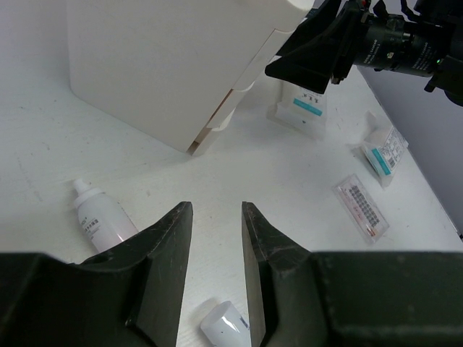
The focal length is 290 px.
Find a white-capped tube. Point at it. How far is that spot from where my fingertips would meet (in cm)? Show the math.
Where the fingertips would meet: pixel (215, 208), depth ≈ 14.9 cm
White-capped tube: pixel (100, 217), depth ≈ 29.1 cm
Ahead = object depth - fingertip depth = 29.1 - 14.9 = 14.2 cm
Right of the fingertips ≈ -12.4 cm
Down from the fingertips ≈ 2.6 cm
Straight-line distance = √(ahead² + right² + down²) = √(14.2² + (-12.4)² + 2.6²) = 19.0 cm
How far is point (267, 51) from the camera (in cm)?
23.7
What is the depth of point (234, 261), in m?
0.380
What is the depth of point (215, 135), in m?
0.369
